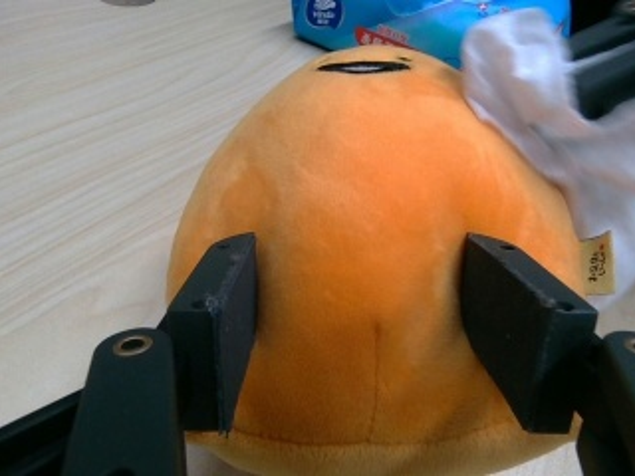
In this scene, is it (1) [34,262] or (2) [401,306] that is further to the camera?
(1) [34,262]

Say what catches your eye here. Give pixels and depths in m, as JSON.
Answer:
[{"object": "white quilted cloth", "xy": [596, 127], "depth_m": 0.115}, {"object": "orange egg-shaped plush toy", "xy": [358, 169], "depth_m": 0.094}]

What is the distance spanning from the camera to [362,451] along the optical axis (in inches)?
3.45

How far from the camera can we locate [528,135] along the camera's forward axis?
11.0 cm

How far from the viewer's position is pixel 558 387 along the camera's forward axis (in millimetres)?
70

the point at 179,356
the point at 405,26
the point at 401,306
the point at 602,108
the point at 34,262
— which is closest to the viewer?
the point at 179,356

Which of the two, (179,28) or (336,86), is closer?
(336,86)

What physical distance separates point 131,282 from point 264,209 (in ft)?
0.355

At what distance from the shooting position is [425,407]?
8.8 cm

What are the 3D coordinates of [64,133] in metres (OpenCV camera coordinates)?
(-0.143, -0.059, 0.243)

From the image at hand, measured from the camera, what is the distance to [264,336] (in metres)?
0.092

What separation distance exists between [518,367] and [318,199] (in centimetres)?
5.0

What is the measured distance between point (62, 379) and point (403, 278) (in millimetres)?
128

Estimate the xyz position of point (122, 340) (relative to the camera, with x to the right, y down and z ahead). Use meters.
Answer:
(-0.030, 0.016, 0.066)

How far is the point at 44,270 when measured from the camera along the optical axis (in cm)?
17.9

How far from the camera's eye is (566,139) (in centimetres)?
11.6

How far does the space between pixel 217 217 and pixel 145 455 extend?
0.218 feet

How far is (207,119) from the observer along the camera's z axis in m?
0.269
